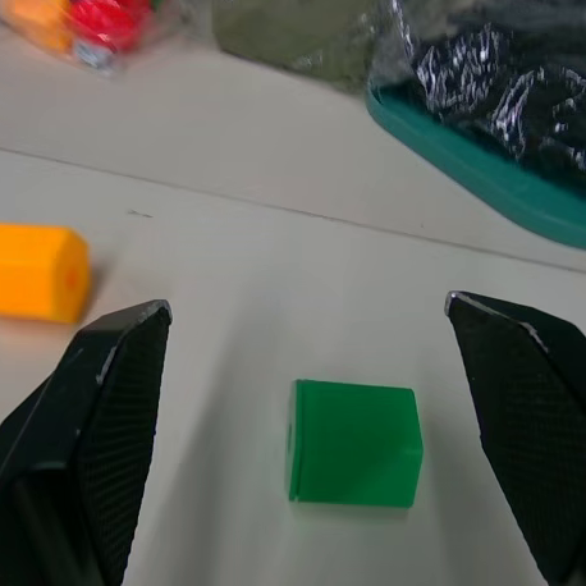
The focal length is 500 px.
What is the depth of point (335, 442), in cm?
12.4
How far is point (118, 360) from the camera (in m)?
0.07
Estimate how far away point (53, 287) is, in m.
0.16
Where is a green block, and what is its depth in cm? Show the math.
Location: (353, 442)
Opposite edges: (288, 439), (422, 451)
Apparent span = sqrt((422 - 288)**2 + (451 - 439)**2) = 135 px
Real span ~ 3.3 cm
Depth = focal length * real span / apparent span = 500 * 3.3 / 135 = 12.2 cm
